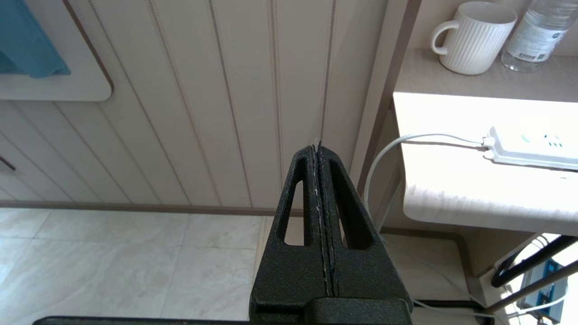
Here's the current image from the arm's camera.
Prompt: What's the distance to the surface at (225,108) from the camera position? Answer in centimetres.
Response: 70.7 cm.

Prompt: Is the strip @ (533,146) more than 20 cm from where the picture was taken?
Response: Yep.

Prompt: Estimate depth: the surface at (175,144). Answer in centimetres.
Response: 80.6 cm.

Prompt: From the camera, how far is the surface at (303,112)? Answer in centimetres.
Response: 70.9 cm.

